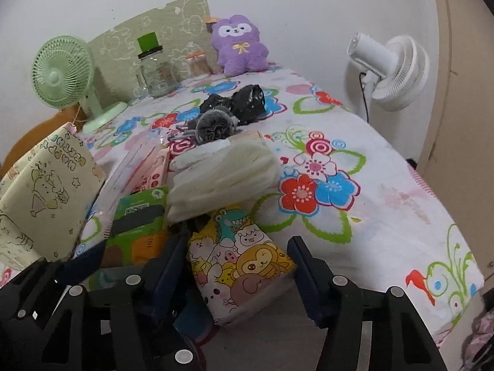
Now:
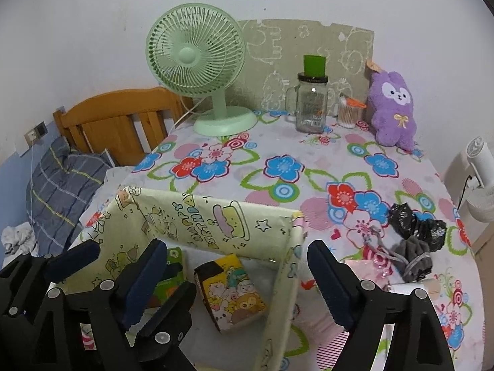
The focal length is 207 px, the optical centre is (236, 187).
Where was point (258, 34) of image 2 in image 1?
[113, 40]
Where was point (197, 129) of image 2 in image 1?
[84, 131]
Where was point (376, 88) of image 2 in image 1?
[214, 35]
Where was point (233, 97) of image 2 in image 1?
[111, 98]
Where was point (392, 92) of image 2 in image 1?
[228, 30]
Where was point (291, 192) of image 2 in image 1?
[126, 136]
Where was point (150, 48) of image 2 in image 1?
[34, 82]
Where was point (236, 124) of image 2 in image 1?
[108, 114]
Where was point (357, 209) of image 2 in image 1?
[174, 123]
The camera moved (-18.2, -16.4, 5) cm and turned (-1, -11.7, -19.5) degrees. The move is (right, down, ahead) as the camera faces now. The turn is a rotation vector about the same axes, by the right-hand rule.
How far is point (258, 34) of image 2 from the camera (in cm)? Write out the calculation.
In image 1: (113, 40)
Lens distortion: too large to triangulate
Depth by eye ≈ 45.7 cm
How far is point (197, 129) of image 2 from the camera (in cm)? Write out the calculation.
In image 1: (84, 131)
Lens distortion: too large to triangulate
Depth by eye ≈ 52.5 cm
